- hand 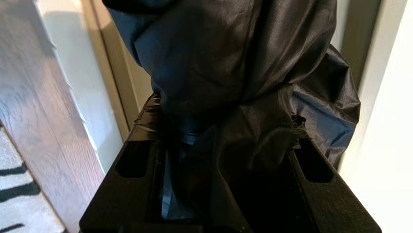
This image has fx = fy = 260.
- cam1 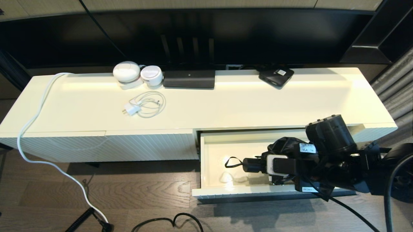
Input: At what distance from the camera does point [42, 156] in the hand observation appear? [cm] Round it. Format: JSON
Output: {"value_cm": 57}
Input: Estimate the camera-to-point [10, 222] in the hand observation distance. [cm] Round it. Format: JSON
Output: {"value_cm": 62}
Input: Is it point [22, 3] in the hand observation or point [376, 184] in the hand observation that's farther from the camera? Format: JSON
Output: {"value": "point [22, 3] in the hand observation"}
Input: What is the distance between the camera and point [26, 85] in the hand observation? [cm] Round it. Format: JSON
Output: {"value_cm": 49}
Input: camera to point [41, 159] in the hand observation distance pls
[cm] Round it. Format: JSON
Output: {"value_cm": 58}
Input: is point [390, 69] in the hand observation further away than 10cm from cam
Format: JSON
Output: {"value": true}
